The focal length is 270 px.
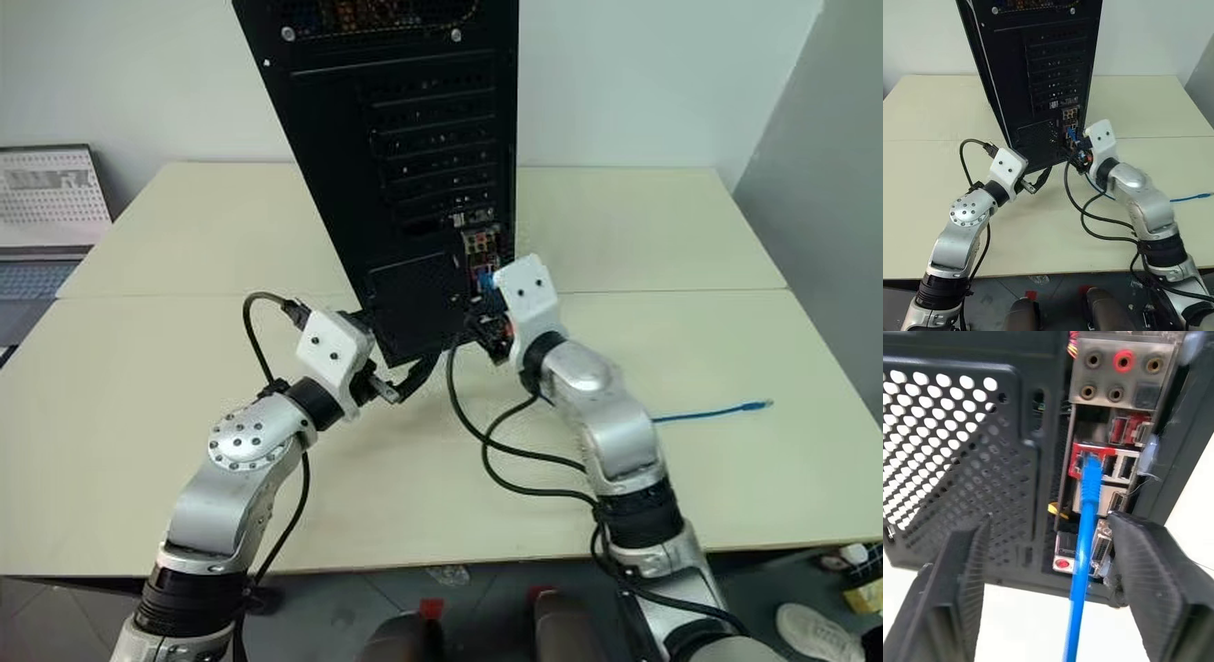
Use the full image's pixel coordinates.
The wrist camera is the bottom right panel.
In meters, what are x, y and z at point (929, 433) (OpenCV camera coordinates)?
(-0.059, -0.031, 0.130)

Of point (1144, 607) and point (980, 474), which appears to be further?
point (980, 474)

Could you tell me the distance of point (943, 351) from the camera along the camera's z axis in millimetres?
106

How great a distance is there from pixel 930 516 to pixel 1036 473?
7.9 centimetres

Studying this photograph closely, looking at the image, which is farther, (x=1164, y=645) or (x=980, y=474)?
(x=980, y=474)

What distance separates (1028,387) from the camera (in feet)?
0.372

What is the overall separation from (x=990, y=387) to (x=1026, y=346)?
2.2 cm

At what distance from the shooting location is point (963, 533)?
7.8cm

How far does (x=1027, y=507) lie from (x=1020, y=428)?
4.9 cm

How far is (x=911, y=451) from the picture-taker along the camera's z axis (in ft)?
0.452

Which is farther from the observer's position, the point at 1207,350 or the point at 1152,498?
the point at 1152,498

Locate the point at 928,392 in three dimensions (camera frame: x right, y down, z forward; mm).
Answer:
(-53, -46, 116)

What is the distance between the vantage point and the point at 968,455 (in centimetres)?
13.7

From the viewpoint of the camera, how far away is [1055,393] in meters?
0.115

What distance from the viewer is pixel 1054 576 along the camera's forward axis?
0.197 m

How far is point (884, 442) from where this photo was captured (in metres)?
0.135

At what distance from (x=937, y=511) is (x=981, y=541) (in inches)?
3.92
